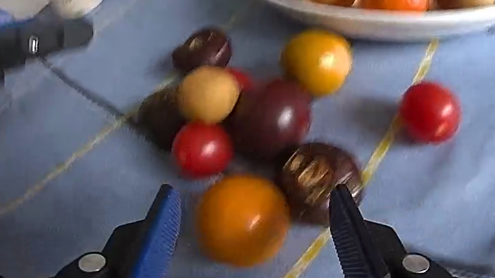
sensor-to-loose fruits distance (inches): 7
the orange fruit depth (inches): 5
